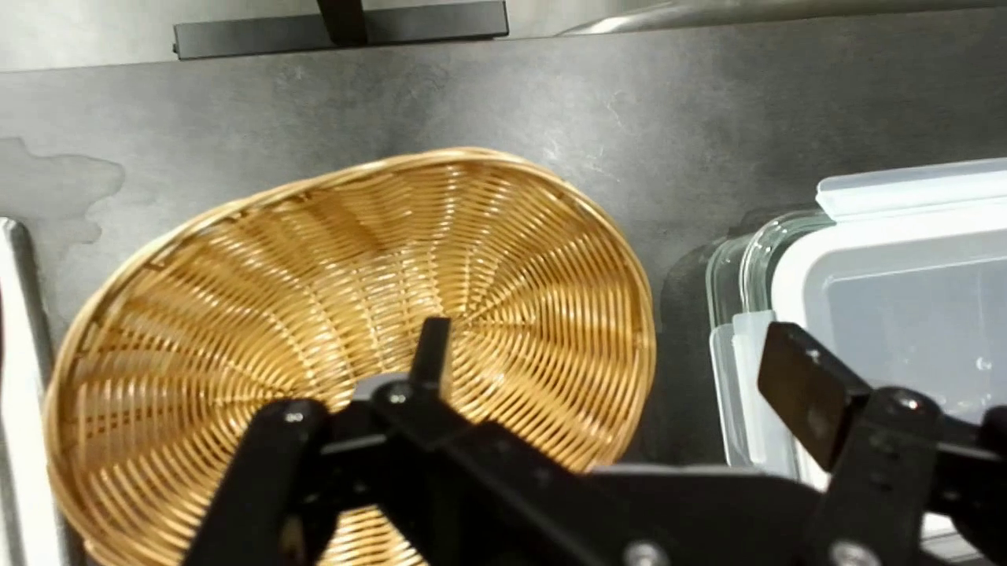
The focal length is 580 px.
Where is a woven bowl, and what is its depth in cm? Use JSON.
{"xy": [267, 307], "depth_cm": 25.8}
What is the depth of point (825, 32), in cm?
30.3
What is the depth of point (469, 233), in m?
0.267
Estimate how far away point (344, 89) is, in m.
0.269
